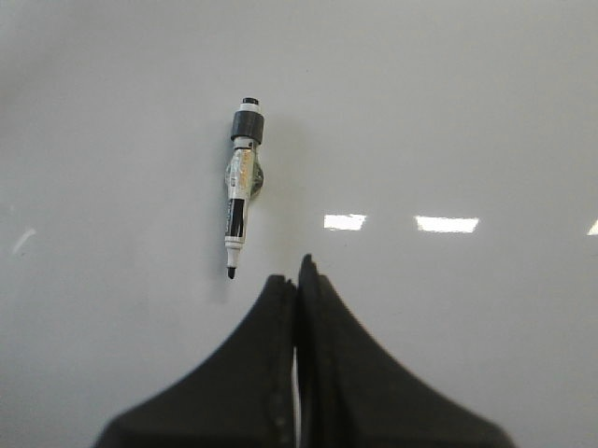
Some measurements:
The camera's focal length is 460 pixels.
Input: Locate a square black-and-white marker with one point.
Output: Not in view.
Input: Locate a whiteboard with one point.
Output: 467,111
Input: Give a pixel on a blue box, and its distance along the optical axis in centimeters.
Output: No blue box in view.
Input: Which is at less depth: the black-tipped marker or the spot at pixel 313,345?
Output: spot at pixel 313,345
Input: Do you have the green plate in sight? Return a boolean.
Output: False
